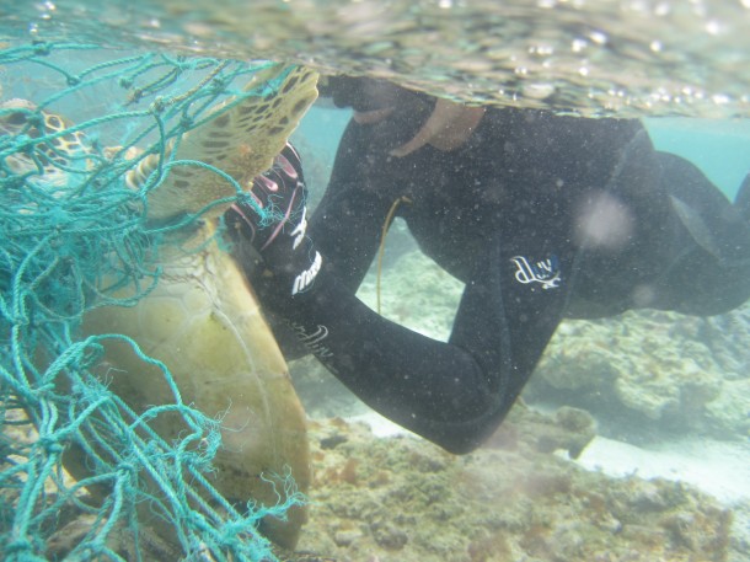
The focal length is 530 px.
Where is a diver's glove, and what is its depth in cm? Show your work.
Pixel: (277, 229)
Edges: (280, 295), (287, 143)
Size in pixels = √((287 − 280)² + (295 − 143)²) = 152 px
Physical size ≈ 21.4 cm
Depth = focal length × physical size ÷ size in pixels = 530 × 21.4 ÷ 152 = 74.6 cm
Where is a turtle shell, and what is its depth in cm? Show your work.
Pixel: (214, 374)
Edges: (162, 249), (298, 536)
Size in pixels = √((298 − 162)² + (536 − 249)²) = 318 px
Physical size ≈ 43.3 cm
Depth = focal length × physical size ÷ size in pixels = 530 × 43.3 ÷ 318 = 72.2 cm
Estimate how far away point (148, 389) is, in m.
0.714
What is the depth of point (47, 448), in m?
0.426
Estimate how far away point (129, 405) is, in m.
0.732
